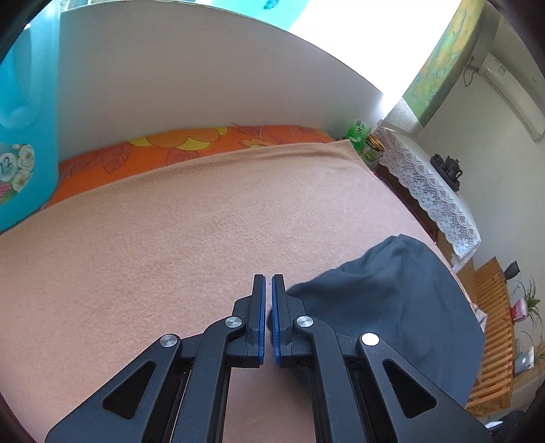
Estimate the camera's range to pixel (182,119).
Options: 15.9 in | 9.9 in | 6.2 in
9.9 in
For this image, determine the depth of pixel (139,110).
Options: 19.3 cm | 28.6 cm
19.3 cm
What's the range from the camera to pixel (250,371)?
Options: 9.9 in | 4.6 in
4.6 in
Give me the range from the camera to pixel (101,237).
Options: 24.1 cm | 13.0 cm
13.0 cm
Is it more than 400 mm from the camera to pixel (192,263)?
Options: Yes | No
No
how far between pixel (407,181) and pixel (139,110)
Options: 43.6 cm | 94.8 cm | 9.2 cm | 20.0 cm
94.8 cm
